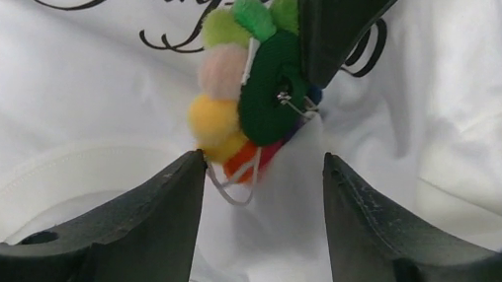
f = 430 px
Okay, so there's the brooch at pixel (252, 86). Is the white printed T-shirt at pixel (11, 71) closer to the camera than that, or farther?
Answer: farther
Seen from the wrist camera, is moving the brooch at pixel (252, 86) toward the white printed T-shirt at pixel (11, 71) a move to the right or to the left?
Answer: left
